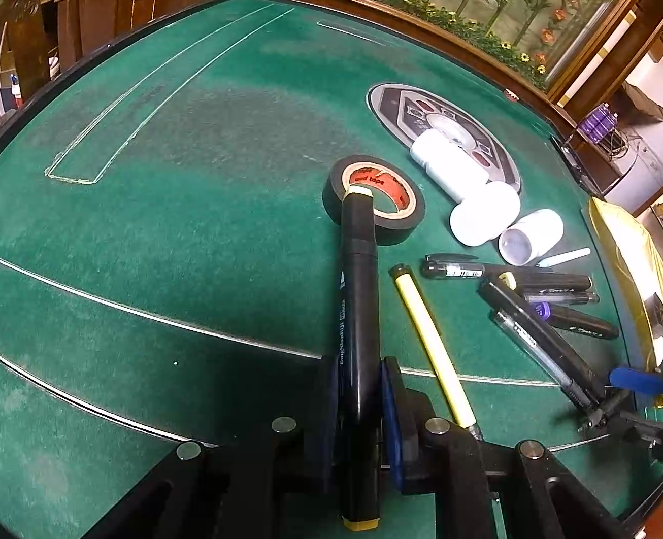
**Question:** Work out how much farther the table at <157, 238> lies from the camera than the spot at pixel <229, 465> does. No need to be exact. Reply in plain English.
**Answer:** The distance from the camera to the table at <157, 238> exceeds that to the spot at pixel <229, 465> by 71 millimetres.

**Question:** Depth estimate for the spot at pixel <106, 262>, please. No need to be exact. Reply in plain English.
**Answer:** The estimated depth of the spot at pixel <106, 262> from the camera is 121 millimetres.

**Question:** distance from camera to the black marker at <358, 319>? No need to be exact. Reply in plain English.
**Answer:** In camera coordinates, the black marker at <358, 319> has a depth of 117 millimetres.

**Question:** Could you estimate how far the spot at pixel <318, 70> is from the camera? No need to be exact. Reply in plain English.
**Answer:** The picture puts the spot at pixel <318, 70> at a depth of 286 millimetres.

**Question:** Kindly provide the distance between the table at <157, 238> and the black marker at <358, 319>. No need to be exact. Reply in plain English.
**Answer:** The direct distance between the table at <157, 238> and the black marker at <358, 319> works out to 104 millimetres.

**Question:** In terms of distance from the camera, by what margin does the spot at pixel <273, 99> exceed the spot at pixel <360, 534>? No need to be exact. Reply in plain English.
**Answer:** Along the optical axis, the spot at pixel <273, 99> is offset behind the spot at pixel <360, 534> by 136 millimetres.

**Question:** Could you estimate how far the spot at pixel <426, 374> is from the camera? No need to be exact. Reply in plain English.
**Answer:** The camera is separated from the spot at pixel <426, 374> by 140 millimetres.

